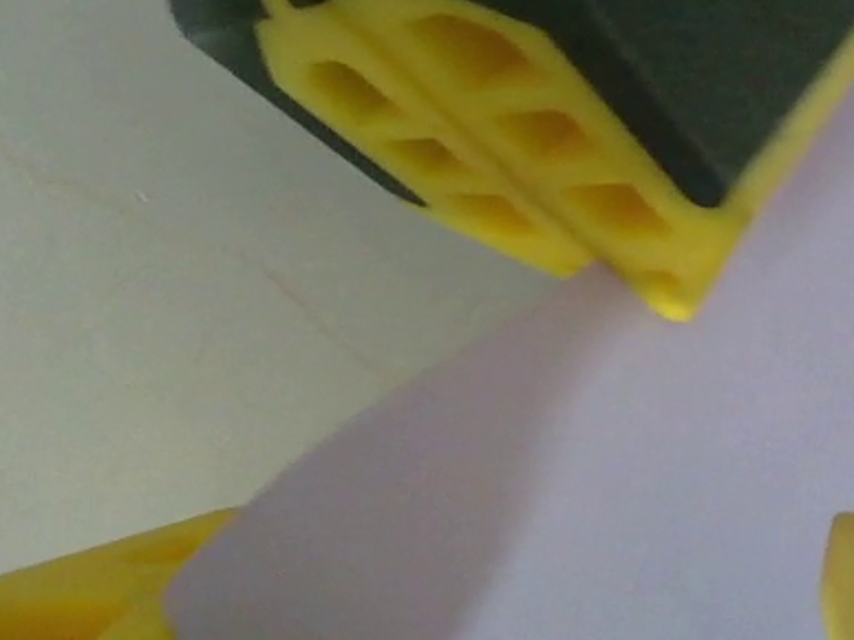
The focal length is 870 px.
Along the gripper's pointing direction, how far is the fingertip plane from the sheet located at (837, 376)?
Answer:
Around 6.2 cm.
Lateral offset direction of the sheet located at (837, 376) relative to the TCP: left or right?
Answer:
Right.
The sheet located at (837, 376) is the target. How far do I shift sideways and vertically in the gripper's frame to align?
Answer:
Right by 5.1 cm; down by 2.1 cm.
